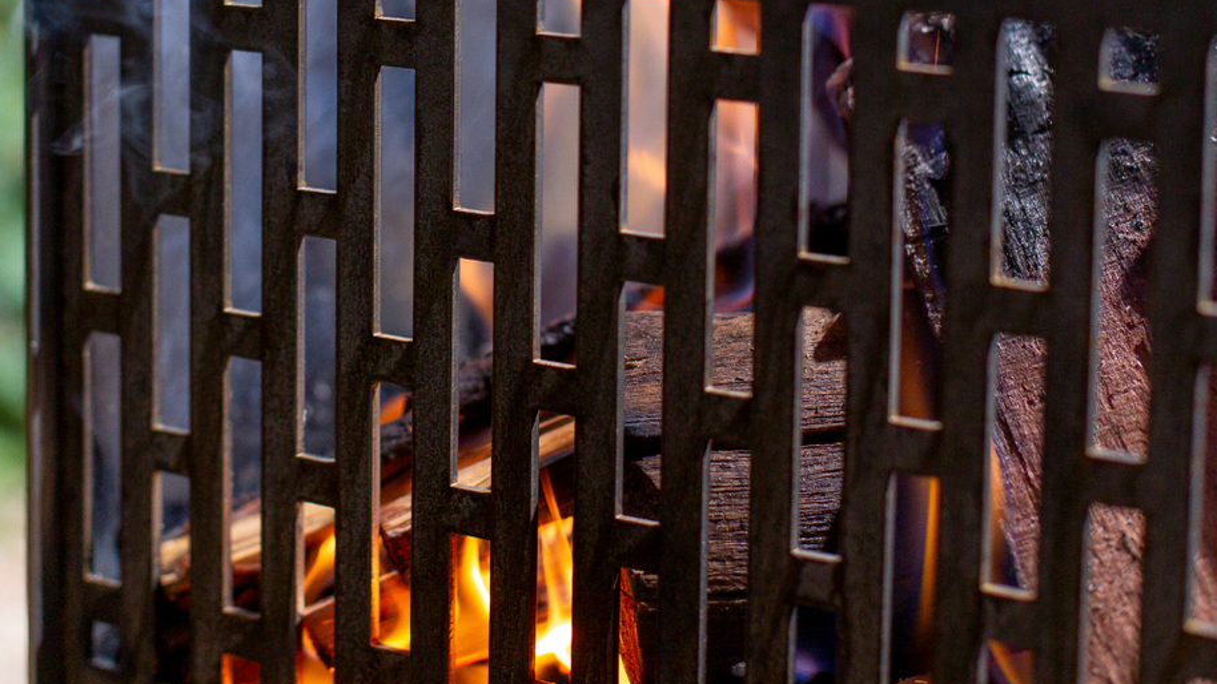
Query: What's the distance from my viewpoint to the rectangular cutout at (1121, 301)?
(A) 612 millimeters
(B) 342 millimeters
(C) 191 millimeters
(D) 107 millimeters
Result: (A) 612 millimeters
Query: Please, the length of the rectangular cutout at (1121, 301)?
(A) 153 millimeters
(B) 84 millimeters
Result: (B) 84 millimeters
Query: How much jaw opening does the rectangular cutout at (1121, 301) require?
Result: 15 millimeters
